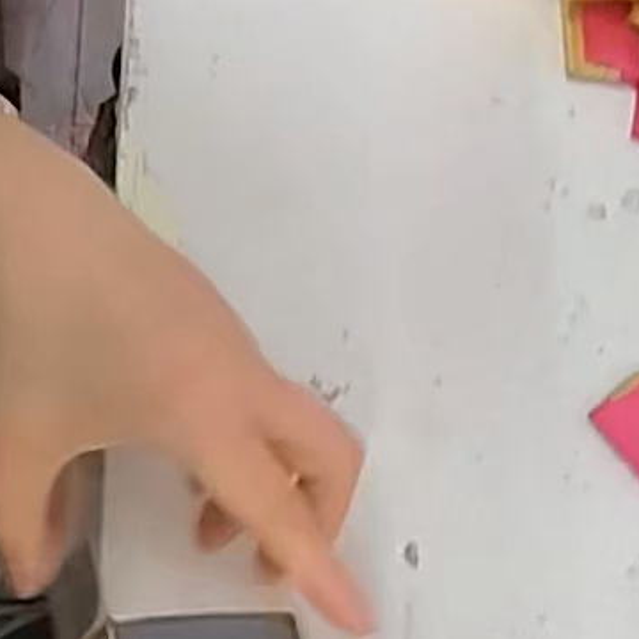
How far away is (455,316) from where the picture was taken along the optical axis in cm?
42.4

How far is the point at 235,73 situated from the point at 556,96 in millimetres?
135

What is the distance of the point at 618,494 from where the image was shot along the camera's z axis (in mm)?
418

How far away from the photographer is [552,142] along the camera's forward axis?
455 mm

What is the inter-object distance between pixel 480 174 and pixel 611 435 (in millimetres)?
112

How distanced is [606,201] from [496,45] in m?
0.08

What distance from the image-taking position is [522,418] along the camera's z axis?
1.375ft

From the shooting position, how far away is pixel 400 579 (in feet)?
1.28

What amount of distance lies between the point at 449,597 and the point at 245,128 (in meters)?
0.19

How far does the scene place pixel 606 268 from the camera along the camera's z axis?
1.458 feet

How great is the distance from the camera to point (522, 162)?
1.474 feet

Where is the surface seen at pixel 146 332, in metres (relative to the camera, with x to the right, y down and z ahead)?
(-0.047, 0.004, 0.284)

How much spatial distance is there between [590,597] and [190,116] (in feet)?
0.76

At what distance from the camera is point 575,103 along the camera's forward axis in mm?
464

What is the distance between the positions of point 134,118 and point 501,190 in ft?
0.49

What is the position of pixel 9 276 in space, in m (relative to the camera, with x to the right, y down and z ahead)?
(-0.085, -0.012, 0.284)

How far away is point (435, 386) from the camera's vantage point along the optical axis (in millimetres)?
413

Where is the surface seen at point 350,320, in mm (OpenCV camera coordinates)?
(11, 0, 412)
